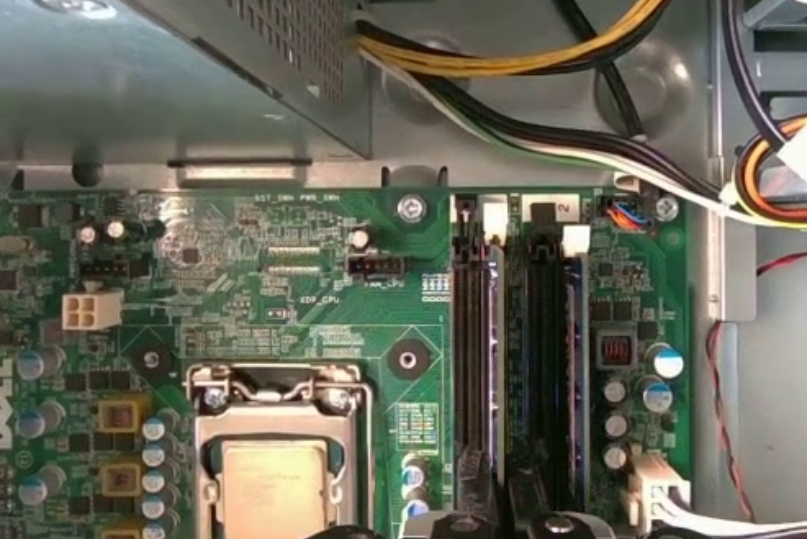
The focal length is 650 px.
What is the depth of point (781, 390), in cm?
19.7
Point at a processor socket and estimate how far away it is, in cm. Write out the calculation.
Position in the image: (275, 467)
Edges: (195, 475), (373, 466)
Span in pixels = sqrt((373 - 195)**2 + (475 - 466)**2) = 178 px
Physical span ~ 5.0 cm
Distance = focal length * physical span / span in pixels = 650 * 5.0 / 178 = 18.3 cm
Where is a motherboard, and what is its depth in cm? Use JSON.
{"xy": [262, 267], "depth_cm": 18.8}
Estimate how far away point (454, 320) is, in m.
0.17
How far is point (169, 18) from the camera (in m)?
0.07
